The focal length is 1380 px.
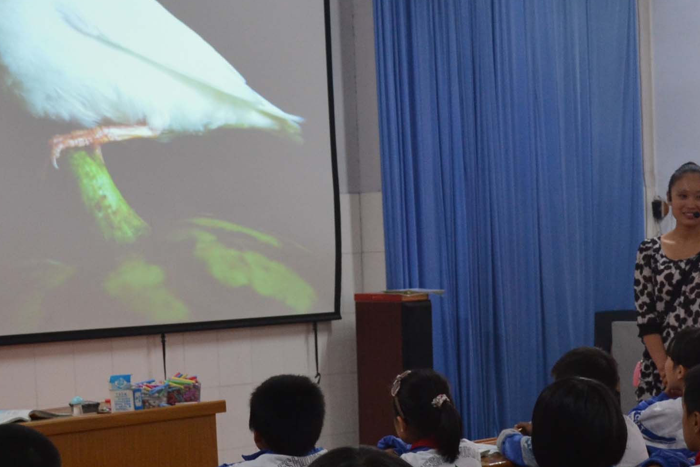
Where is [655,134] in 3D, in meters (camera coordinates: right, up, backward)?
(1.85, 0.59, -8.41)

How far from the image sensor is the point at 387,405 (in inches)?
272

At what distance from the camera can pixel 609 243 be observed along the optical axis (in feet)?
26.8

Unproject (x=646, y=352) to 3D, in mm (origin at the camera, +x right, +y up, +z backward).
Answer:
(1159, -463, -5358)

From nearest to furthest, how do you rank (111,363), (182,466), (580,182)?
(182,466)
(111,363)
(580,182)

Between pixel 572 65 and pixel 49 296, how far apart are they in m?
3.46

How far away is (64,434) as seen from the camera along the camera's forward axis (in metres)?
4.93

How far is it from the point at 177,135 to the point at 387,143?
1.25 metres

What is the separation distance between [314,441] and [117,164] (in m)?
3.33

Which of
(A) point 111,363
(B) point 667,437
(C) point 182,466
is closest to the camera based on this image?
(B) point 667,437

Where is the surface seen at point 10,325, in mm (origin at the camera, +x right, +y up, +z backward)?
(-1466, -401, -5995)

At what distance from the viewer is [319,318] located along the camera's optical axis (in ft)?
23.2

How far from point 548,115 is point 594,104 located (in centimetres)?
40

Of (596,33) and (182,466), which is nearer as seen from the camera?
(182,466)

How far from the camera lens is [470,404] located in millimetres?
7492

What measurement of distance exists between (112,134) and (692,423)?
3.82m

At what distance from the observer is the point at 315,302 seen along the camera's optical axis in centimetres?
706

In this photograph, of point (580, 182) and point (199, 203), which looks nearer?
point (199, 203)

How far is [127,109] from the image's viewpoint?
638 centimetres

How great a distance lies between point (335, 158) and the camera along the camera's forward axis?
7.11 metres

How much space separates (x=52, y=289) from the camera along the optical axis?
6119mm

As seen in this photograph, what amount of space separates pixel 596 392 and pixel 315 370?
453cm

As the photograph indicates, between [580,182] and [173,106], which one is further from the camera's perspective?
[580,182]
